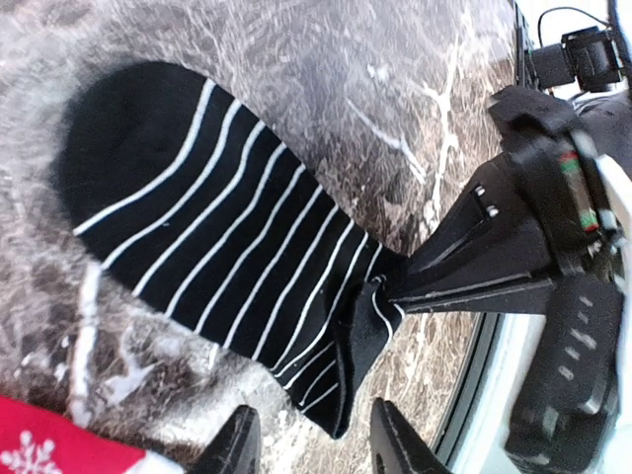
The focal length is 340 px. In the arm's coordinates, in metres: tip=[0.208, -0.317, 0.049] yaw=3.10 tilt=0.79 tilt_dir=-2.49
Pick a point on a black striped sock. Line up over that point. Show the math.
Black striped sock: pixel (198, 209)
Going straight down, the gripper lands at: (252, 379)
Error right in the picture ≈ -0.020 m
Error up in the picture ≈ 0.063 m
Picture right, in the arm's axes = (cos(yaw), sin(yaw)) = (cos(3.10), sin(3.10)) = (-0.999, 0.042)
Picture up, in the arm's axes = (-sin(yaw), cos(yaw)) = (-0.042, -0.999)
Move = error right · picture right + error up · picture up = -0.020 · (-0.999, 0.042) + 0.063 · (-0.042, -0.999) = (0.017, -0.064) m
Goal = tip + move = (0.208, -0.317) + (0.017, -0.064) = (0.225, -0.381) m
Distance to move = √(0.017² + (-0.064)²) = 0.066 m
Already lined up (within 0.02 m)? 0.066 ≥ 0.02, so no
